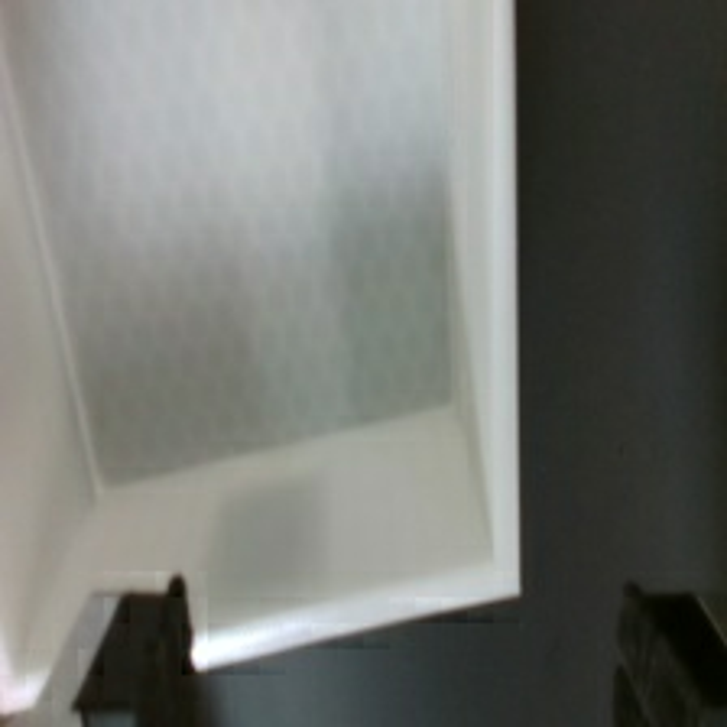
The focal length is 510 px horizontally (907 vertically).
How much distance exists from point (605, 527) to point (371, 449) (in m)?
0.077

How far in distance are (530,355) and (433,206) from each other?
1.63 inches

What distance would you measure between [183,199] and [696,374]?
133mm

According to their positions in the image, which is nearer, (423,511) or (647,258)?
(423,511)

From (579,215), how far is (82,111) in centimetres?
11.3

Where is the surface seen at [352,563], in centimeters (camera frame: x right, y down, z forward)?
(-0.3, 2.2, 9.5)

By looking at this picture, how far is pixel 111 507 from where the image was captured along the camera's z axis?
0.392ft

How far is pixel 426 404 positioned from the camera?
0.121 meters

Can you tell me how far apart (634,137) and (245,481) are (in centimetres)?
10.3

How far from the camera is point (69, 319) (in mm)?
114

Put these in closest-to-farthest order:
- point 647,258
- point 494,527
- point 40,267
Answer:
point 494,527 < point 40,267 < point 647,258

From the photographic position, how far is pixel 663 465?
5.70 inches

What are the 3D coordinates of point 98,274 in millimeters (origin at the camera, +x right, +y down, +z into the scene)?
(-59, -10, 112)

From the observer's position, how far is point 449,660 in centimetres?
15.1

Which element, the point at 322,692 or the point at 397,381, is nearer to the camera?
the point at 397,381

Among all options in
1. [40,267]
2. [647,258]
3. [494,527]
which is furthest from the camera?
[647,258]

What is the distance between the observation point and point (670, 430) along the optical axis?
0.142m

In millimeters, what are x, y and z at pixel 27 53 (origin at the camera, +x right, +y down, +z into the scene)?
(-68, -34, 102)

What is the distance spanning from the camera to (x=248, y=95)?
10.6cm

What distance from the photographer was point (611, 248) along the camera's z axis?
12.9cm

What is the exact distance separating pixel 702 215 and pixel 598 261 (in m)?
0.026

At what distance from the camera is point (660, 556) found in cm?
15.2

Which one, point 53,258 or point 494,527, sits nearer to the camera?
point 494,527
